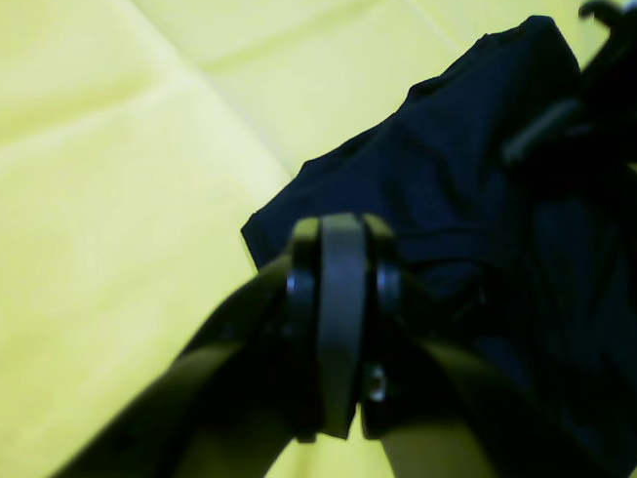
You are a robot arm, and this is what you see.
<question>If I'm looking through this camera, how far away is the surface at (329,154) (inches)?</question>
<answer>approx. 12.8in</answer>
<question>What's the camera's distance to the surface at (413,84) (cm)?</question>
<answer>approx. 38.5cm</answer>
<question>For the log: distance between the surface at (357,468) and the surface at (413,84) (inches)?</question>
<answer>approx. 10.5in</answer>
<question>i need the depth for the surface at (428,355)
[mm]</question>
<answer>approx. 79mm</answer>
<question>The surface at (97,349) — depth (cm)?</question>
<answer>approx. 23.8cm</answer>
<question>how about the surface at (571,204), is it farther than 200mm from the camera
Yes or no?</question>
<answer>yes</answer>
